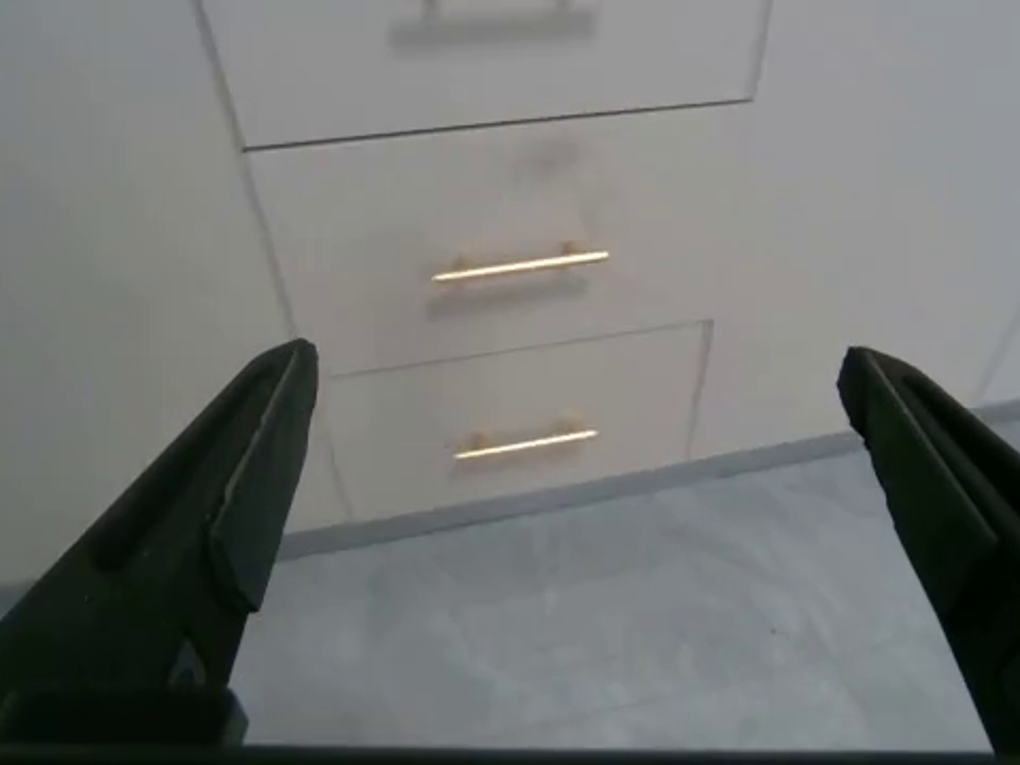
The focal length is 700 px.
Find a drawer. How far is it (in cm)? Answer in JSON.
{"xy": [345, 66], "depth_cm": 48.7}
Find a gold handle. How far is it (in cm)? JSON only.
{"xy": [574, 256], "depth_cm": 63.0}
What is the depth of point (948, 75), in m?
0.620
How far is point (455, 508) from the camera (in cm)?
86.6
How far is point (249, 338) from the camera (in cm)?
60.8
